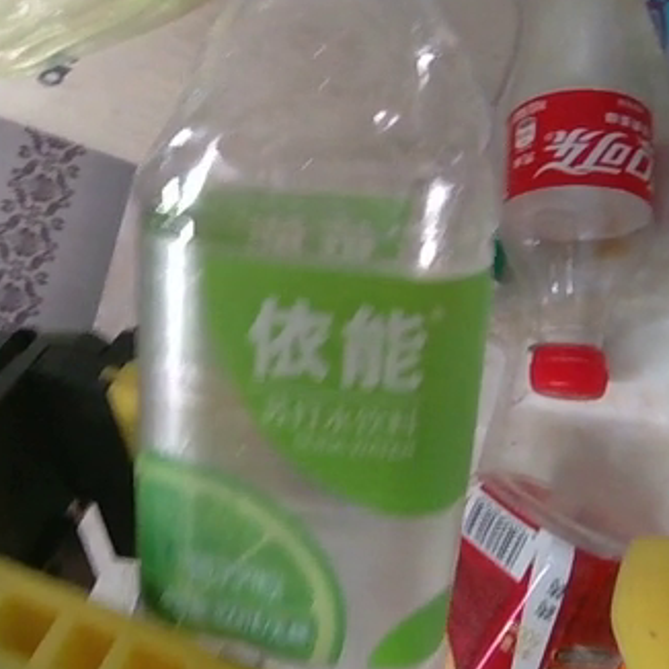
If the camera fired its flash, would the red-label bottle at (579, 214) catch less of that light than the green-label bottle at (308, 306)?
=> yes
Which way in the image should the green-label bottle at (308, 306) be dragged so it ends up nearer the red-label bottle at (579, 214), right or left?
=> right
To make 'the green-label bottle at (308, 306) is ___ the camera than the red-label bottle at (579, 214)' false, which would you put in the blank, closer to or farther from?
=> farther from
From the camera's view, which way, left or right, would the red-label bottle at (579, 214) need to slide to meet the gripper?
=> left
